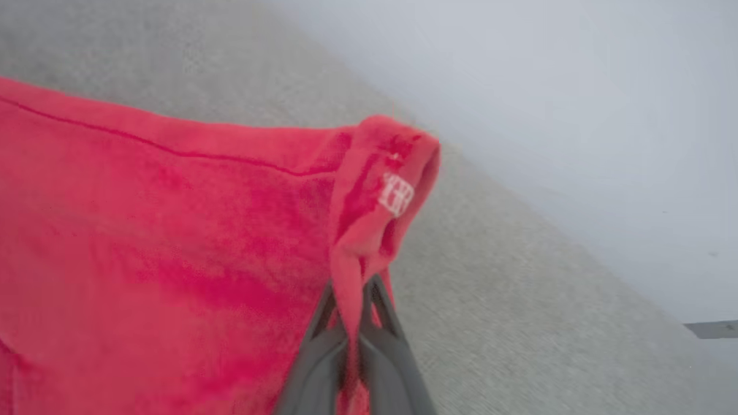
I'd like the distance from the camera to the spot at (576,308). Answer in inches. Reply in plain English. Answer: Somewhere near 11.4 inches.
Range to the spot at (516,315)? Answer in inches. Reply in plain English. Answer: Depth: 10.8 inches.
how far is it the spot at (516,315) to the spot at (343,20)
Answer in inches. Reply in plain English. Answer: They're about 13.0 inches apart.
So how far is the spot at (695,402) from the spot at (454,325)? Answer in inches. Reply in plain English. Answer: Approximately 8.6 inches.
